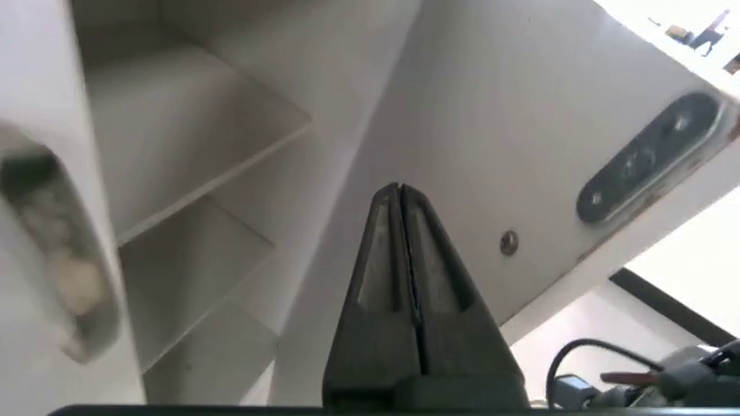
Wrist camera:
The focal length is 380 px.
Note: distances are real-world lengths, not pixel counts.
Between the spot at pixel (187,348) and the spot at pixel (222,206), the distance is 26.7 centimetres.
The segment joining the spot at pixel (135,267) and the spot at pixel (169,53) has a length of 27.3 centimetres.
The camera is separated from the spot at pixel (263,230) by 58.2 centimetres.
